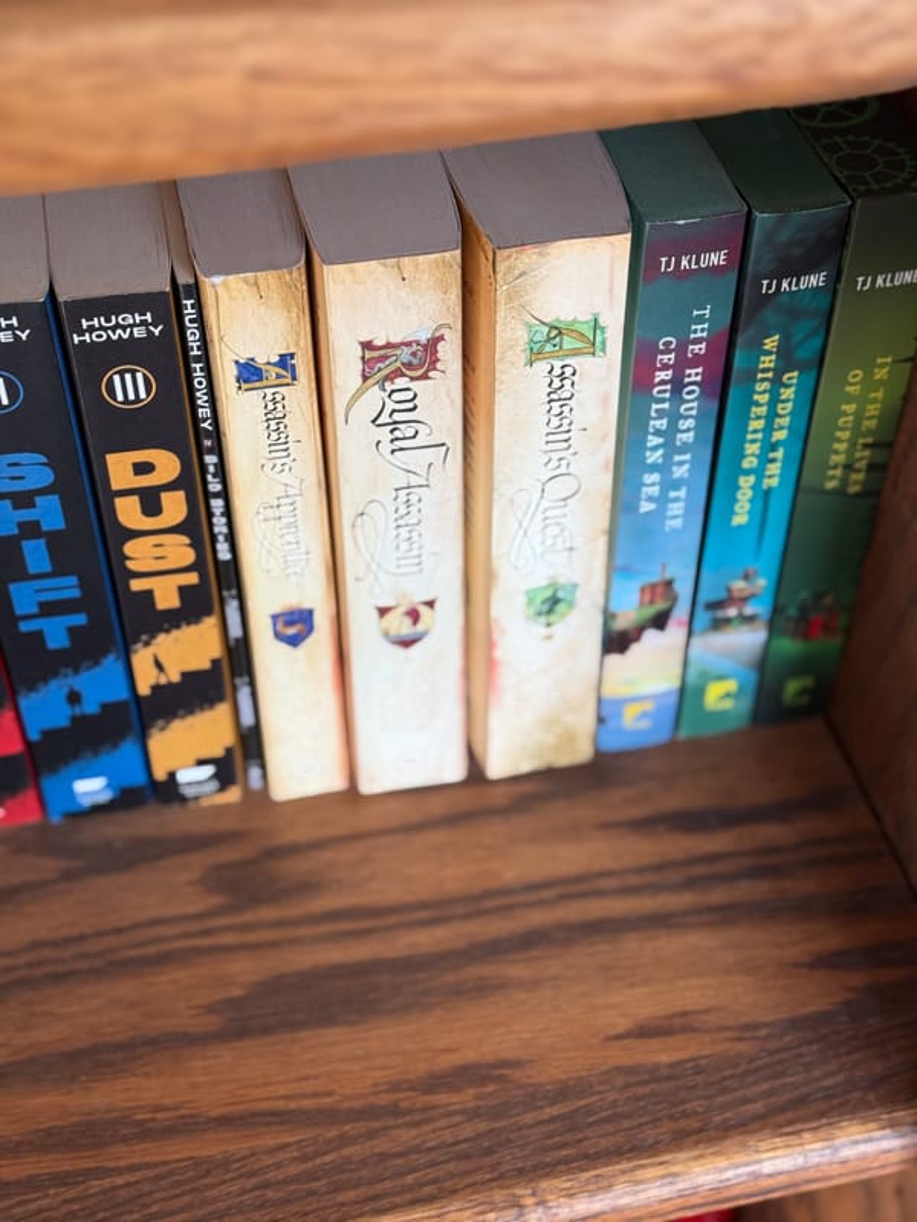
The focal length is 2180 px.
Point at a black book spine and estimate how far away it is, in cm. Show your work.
Pixel: (158, 538)
Opposite edges: (116, 300), (204, 799)
Size in the image = √((204 − 116)² + (799 − 300)²) = 507 px
True size ≈ 18.0 cm
Distance = focal length × true size / size in the image = 2180 × 18.0 / 507 = 77.4 cm
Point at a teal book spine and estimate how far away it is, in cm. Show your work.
Pixel: (665, 417)
Opposite edges: (638, 743), (688, 124)
Size in the image = √((688 − 638)² + (743 − 124)²) = 621 px
True size ≈ 22.1 cm
Distance = focal length × true size / size in the image = 2180 × 22.1 / 621 = 77.6 cm
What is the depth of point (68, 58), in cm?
50.0
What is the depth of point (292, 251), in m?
0.712
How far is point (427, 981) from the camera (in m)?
0.825
